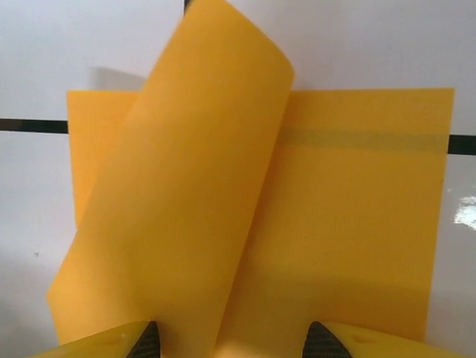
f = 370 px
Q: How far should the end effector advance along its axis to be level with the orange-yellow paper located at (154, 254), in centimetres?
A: 0.6 centimeters
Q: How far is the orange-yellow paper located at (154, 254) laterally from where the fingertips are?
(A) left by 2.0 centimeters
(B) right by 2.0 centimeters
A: A
